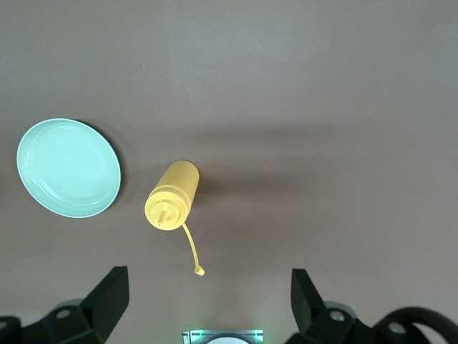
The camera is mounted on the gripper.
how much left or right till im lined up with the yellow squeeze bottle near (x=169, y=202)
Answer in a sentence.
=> The side-to-side move that centers the gripper on the yellow squeeze bottle near (x=169, y=202) is 0.072 m to the left.
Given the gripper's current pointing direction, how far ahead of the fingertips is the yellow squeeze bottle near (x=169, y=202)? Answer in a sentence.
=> The approach depth from the fingertips to the yellow squeeze bottle near (x=169, y=202) is about 0.220 m.
